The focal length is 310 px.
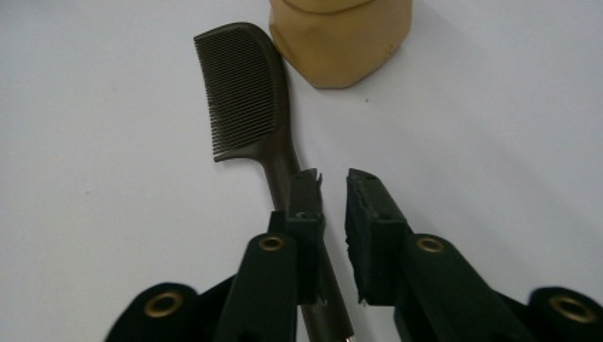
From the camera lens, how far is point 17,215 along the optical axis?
0.178 metres

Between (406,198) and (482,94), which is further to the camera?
(482,94)

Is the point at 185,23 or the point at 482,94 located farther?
the point at 185,23

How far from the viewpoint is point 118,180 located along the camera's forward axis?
0.181 meters

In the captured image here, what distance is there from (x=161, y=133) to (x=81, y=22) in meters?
0.132

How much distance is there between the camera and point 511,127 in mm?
174

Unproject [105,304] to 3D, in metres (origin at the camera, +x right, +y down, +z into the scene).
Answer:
(-0.098, 0.067, 0.154)

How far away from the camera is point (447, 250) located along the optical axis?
0.068 m

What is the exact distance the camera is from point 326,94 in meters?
0.192

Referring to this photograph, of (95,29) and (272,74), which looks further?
(95,29)

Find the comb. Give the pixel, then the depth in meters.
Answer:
[242,91], 0.190 meters

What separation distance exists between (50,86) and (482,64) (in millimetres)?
290

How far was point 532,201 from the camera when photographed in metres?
0.157

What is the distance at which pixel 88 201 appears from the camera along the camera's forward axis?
17.8 cm

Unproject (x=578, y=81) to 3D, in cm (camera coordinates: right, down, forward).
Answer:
(16.4, -5.3, 18.2)

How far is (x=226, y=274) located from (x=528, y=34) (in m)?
0.235

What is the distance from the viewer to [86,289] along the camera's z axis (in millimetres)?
158

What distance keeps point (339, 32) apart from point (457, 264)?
0.122 m
